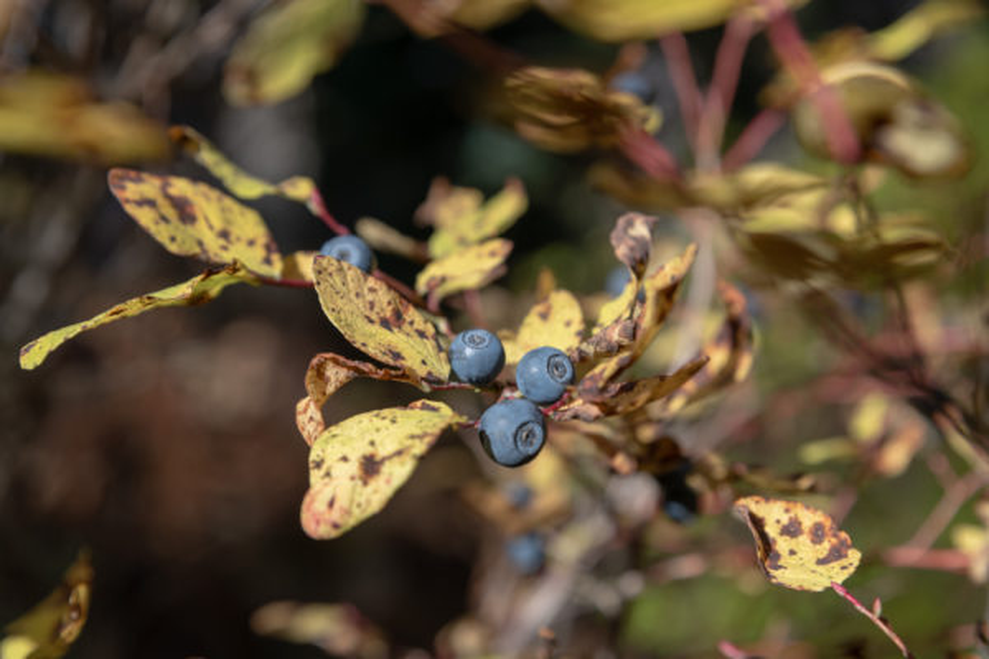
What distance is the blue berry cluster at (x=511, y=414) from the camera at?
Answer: The blue berry cluster at (x=511, y=414) sits 12.8 centimeters from the camera.
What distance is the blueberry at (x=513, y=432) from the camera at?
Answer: The blueberry at (x=513, y=432) sits 12.7 centimeters from the camera.
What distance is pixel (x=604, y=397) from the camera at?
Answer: Pixel (x=604, y=397) sits 12.6 centimeters from the camera.
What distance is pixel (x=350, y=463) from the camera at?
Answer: Pixel (x=350, y=463) sits 11.4 centimeters from the camera.
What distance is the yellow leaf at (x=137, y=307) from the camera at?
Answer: The yellow leaf at (x=137, y=307) sits 11.9 centimeters from the camera.
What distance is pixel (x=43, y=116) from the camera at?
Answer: Pixel (x=43, y=116) sits 19.2 centimeters from the camera.
